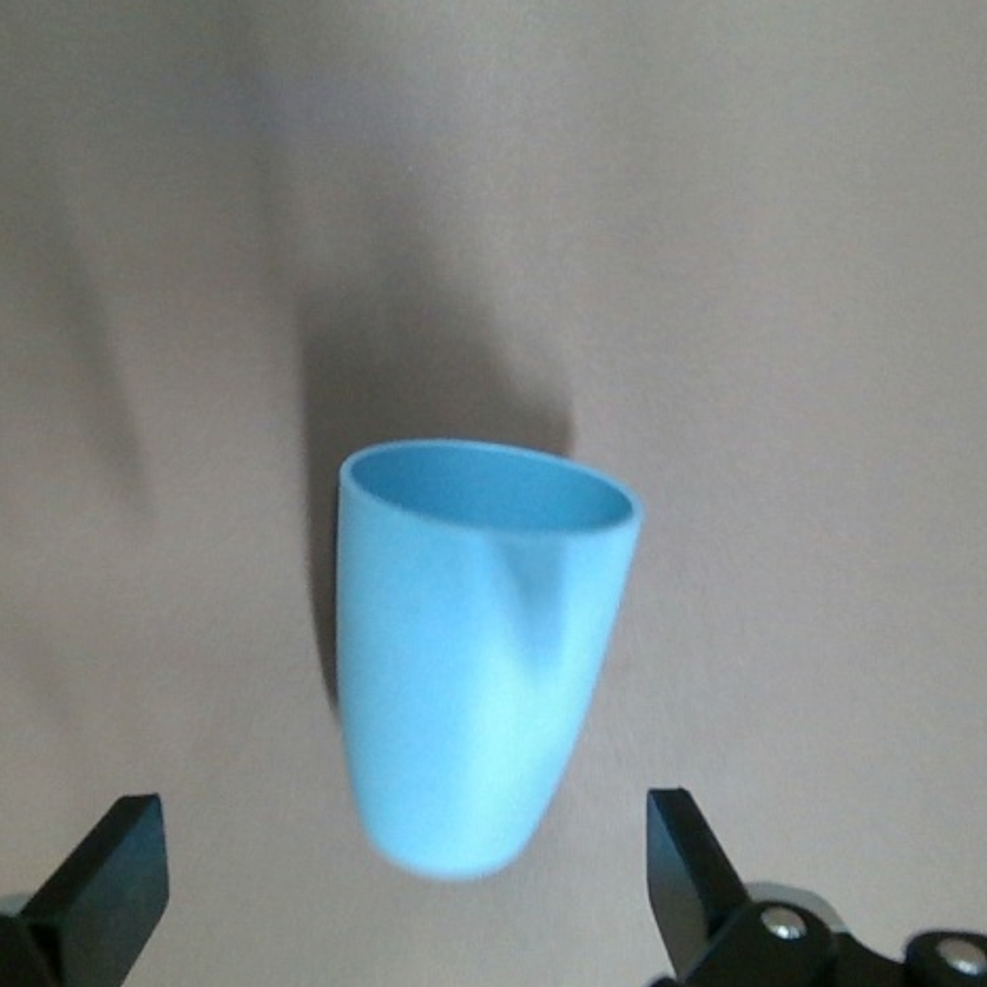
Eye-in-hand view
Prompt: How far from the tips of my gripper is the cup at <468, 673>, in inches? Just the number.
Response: 1.4

